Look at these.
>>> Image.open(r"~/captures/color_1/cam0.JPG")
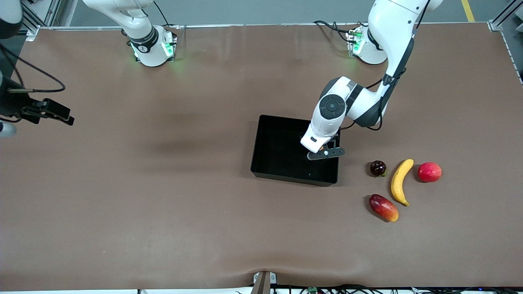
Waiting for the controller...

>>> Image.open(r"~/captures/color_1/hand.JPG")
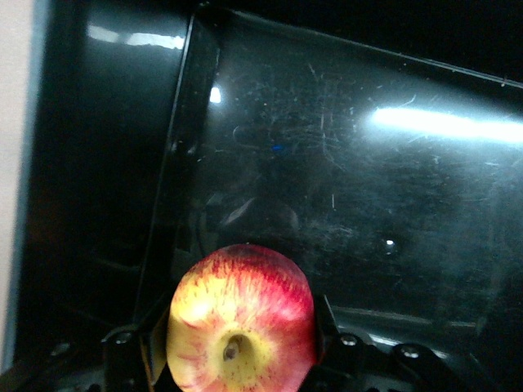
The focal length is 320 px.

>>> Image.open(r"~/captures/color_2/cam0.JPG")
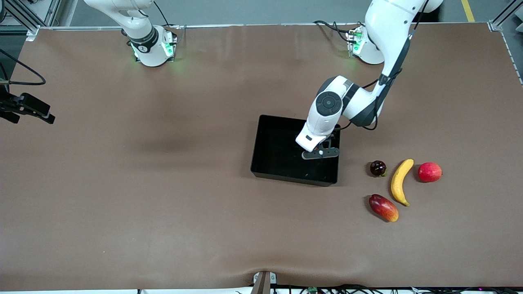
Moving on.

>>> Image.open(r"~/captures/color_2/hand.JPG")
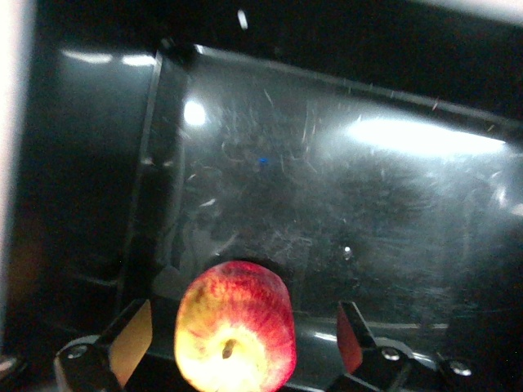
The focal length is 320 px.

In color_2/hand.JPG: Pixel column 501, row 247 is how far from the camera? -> It's about 20.9 centimeters away.
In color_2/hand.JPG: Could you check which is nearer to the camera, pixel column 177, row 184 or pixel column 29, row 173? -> pixel column 29, row 173
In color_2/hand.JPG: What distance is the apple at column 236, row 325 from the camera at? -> It's 15.7 centimeters away.
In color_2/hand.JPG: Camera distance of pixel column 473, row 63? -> Maybe 13.5 centimeters.
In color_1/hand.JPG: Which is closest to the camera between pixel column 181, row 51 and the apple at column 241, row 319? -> I'd say the apple at column 241, row 319.
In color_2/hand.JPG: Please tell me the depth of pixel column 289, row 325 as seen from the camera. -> That's 16.9 centimeters.
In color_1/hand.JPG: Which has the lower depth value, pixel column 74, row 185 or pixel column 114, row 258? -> Closer: pixel column 74, row 185
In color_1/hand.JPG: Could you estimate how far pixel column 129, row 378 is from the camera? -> I'd say 8.5 centimeters.
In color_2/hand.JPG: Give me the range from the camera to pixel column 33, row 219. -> Somewhere near 12.7 centimeters.
